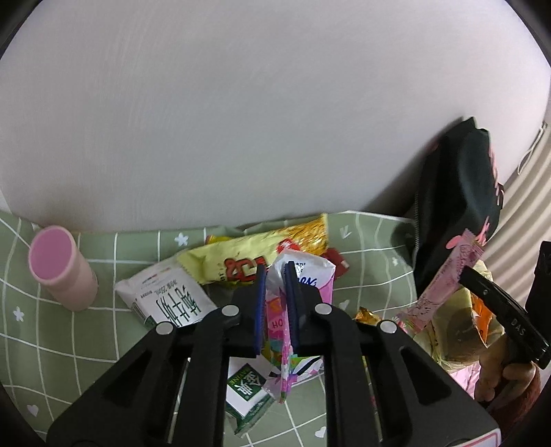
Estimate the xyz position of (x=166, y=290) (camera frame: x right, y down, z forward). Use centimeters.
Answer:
(-8.7, 5.7, 15.1)

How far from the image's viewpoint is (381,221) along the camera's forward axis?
278mm

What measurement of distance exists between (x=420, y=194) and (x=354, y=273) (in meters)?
0.159

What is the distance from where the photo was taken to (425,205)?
257mm

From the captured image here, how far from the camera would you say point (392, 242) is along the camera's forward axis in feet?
0.966

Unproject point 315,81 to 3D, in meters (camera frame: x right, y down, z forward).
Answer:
(0.033, -0.108, 0.136)

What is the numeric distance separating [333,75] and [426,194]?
22.9 centimetres

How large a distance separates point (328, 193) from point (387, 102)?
131 mm

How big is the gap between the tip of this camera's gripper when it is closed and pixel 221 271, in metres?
0.065

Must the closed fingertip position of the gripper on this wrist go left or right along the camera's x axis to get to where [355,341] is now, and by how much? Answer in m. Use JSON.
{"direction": "right", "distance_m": 0.028}

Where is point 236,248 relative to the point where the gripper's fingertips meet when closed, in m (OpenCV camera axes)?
(-0.032, -0.010, 0.055)

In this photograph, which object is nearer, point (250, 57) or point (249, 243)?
point (250, 57)

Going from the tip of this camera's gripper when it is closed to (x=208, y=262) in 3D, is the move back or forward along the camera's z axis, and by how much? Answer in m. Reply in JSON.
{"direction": "forward", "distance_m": 0.046}

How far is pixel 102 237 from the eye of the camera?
0.171 meters

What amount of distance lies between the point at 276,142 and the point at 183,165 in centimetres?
8.1

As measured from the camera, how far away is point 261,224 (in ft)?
0.812

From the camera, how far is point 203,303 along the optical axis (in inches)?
6.19

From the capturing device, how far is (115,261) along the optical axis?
0.548 ft

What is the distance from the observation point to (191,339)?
0.219 feet

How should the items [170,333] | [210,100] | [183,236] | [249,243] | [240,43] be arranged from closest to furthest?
[170,333] → [240,43] → [210,100] → [249,243] → [183,236]

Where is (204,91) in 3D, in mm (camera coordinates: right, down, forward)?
(-47, -89, 121)

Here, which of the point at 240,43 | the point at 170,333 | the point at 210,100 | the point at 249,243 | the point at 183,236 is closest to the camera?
the point at 170,333

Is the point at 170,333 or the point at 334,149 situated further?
the point at 334,149

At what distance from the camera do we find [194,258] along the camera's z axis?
0.177 meters

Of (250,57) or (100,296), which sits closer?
(250,57)

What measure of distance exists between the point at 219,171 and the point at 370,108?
0.509 ft

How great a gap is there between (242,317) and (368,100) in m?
0.200
